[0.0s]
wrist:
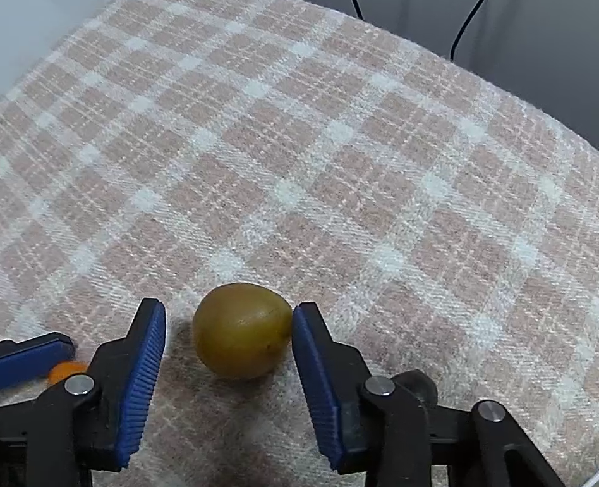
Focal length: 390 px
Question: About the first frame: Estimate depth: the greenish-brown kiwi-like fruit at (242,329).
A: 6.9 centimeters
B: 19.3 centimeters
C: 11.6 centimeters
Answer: C

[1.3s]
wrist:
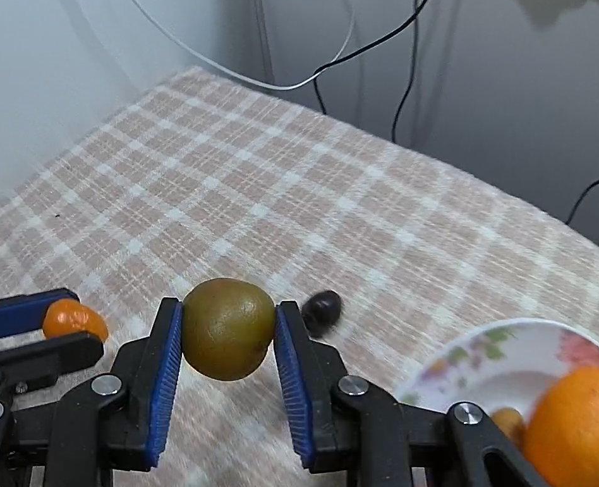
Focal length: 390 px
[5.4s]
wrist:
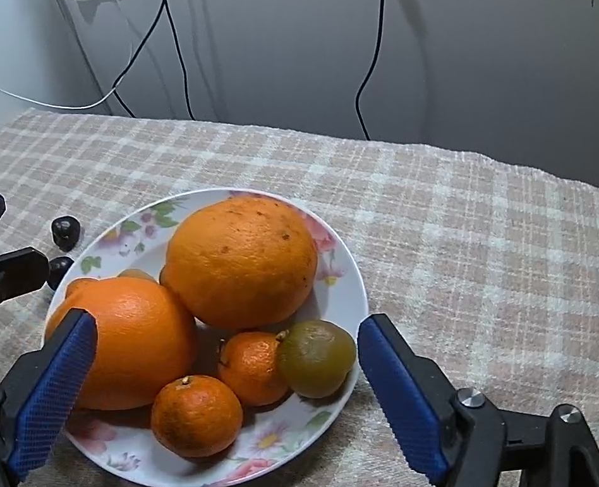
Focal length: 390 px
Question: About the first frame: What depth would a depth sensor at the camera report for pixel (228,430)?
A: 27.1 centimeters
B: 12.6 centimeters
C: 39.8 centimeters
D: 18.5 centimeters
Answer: B

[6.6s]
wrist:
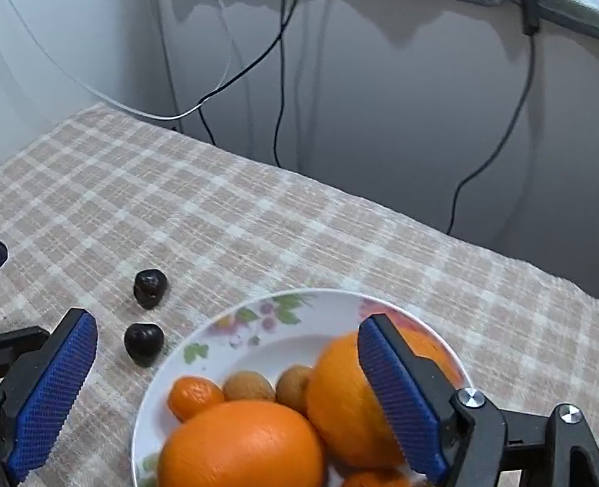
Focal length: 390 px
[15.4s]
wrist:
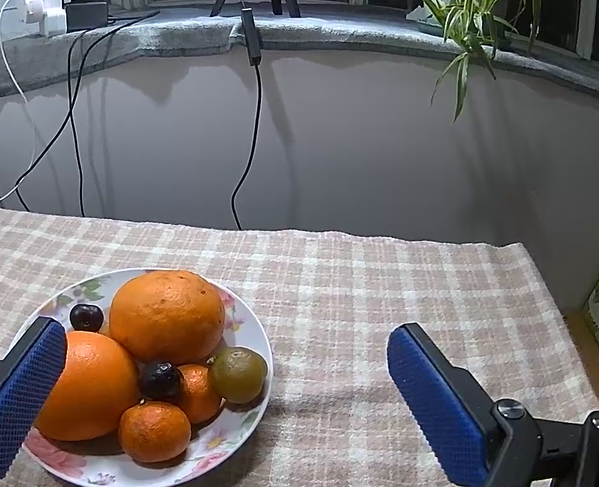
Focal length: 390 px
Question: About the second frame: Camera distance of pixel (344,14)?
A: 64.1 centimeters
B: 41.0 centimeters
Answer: B

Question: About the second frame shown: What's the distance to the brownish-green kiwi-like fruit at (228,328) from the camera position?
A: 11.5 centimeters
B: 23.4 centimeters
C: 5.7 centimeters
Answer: A

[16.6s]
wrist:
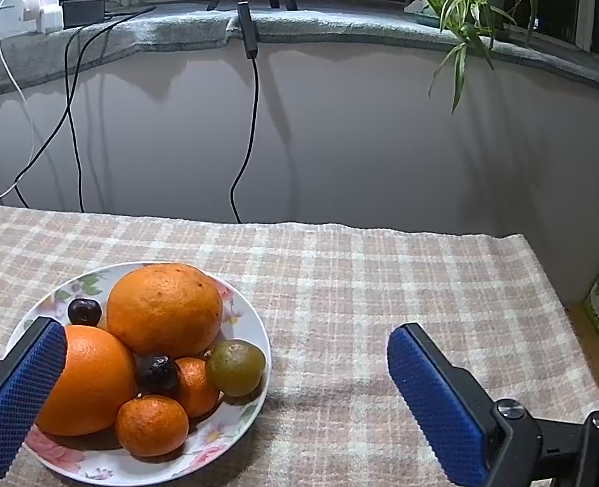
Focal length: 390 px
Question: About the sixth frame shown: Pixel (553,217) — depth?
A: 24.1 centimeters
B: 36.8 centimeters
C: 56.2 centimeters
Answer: C

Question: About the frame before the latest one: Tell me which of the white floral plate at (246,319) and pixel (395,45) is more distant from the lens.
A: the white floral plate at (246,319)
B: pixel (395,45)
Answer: B

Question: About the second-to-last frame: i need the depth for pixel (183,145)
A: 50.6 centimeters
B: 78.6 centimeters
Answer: A

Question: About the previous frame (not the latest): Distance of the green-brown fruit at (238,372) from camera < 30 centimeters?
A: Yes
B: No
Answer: A

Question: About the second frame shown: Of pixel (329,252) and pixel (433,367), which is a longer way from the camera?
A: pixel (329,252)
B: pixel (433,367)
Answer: A

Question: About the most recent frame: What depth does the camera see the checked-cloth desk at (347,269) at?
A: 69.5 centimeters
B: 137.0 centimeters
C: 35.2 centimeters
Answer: C

